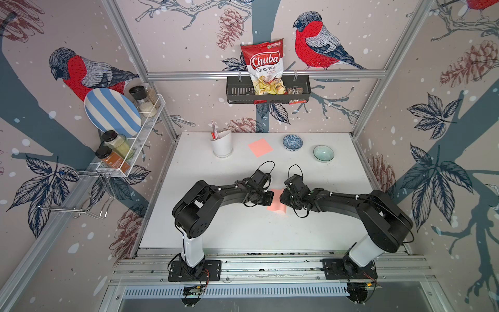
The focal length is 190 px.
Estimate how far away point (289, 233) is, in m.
0.85
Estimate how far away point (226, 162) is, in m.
1.11
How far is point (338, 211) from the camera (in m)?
0.58
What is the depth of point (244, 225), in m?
0.87
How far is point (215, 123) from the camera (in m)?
1.22
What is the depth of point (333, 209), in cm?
59.6
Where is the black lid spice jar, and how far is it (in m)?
(148, 109), 0.849 m
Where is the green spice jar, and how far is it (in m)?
(118, 143), 0.656 m
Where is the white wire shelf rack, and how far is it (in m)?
(120, 162), 0.645 m
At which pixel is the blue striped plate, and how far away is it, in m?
(120, 116), 0.752 m
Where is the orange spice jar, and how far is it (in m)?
(114, 160), 0.634 m
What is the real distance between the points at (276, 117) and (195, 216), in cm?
86.2
